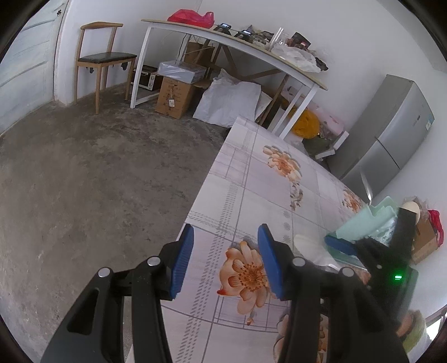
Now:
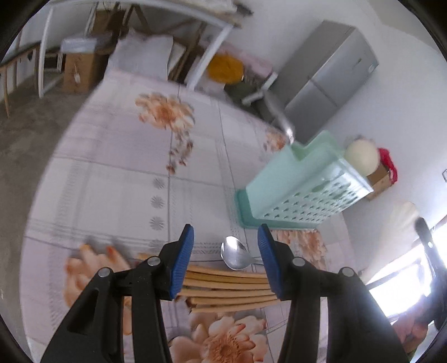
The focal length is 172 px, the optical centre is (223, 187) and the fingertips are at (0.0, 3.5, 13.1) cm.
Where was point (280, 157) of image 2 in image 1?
[362, 212]
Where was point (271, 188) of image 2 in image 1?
[354, 230]
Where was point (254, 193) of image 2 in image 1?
[342, 233]
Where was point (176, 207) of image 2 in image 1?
[296, 232]
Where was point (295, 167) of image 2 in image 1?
[371, 220]
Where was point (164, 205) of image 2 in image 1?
[290, 229]
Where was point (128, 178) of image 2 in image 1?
[267, 206]
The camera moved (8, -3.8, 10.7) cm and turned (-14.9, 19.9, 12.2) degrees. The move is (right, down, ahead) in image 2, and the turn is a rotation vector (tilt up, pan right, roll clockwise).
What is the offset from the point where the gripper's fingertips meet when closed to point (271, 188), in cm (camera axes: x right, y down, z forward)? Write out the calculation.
In image 1: (354, 230)
Lens distortion: too large to triangulate
Estimated depth ~ 18.3 cm
Right of the camera = (x - centre x) * depth / focal length = (271 - 223) * 18.3 / 172 = 5.1 cm
Down from the camera = (y - centre y) * depth / focal length = (188 - 187) * 18.3 / 172 = 0.1 cm
Offset = (right, down, depth) - fingertips = (5.1, 0.1, 18.3) - (0.0, 3.5, 13.1) = (5.1, -3.4, 5.2) cm
Would closing now pinch that exact spot? no
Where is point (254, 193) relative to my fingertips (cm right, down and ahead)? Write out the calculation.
In image 1: (342, 233)
Lens distortion: too large to triangulate
Estimated depth ~ 20.8 cm
Right of the camera = (x - centre x) * depth / focal length = (254 - 223) * 20.8 / 172 = 3.7 cm
Down from the camera = (y - centre y) * depth / focal length = (193 - 187) * 20.8 / 172 = 0.7 cm
Offset = (right, down, depth) - fingertips = (3.7, 0.7, 20.8) - (0.0, 3.5, 13.1) = (3.7, -2.8, 7.7) cm
Would closing now pinch that exact spot? no
